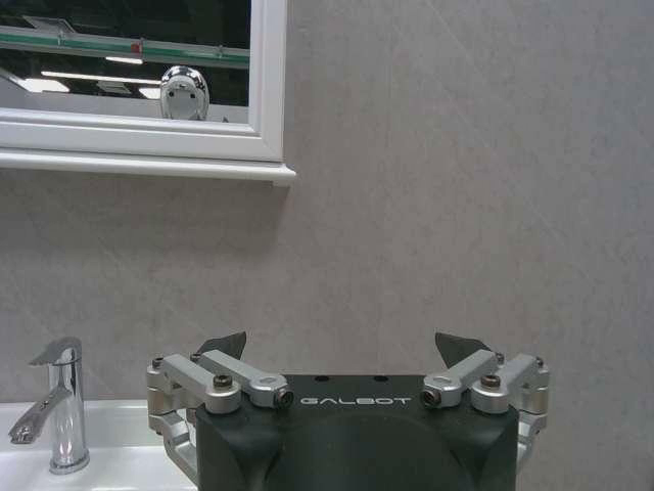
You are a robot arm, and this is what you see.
Relative to the camera, point (54, 265) sits at a depth of 0.61 metres.
The depth of point (496, 317) is 0.72 metres.
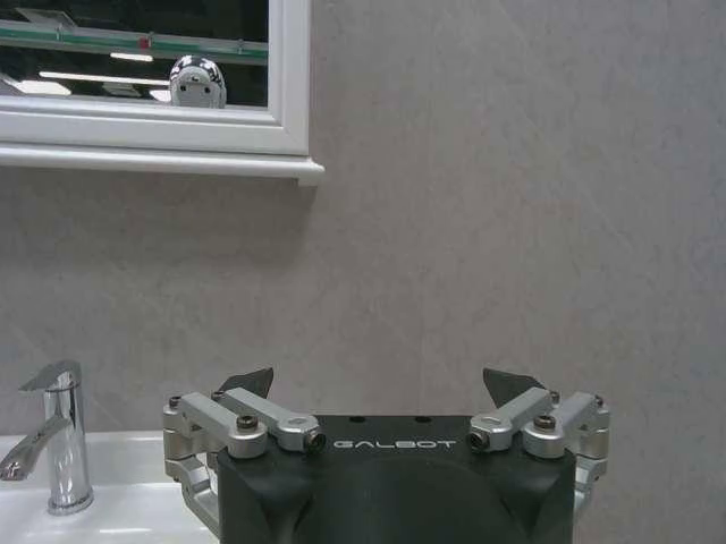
Relative to the camera, point (500, 222) sits at a depth of 0.67 metres.
The depth of point (26, 290) is 0.59 metres.
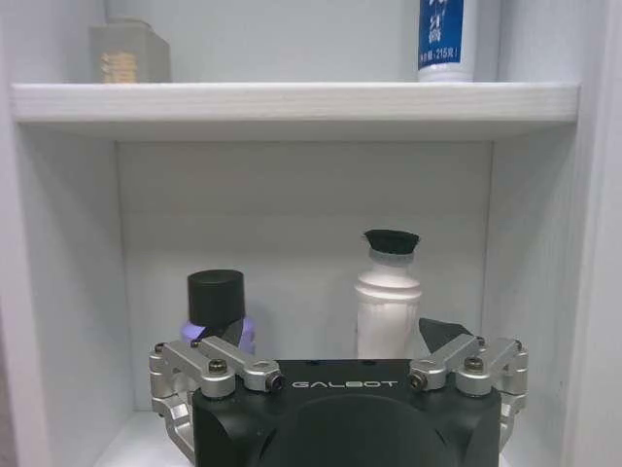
Relative to the camera, point (563, 341) sits at a depth of 0.18 metres.
The depth of point (245, 248) is 0.27 metres.
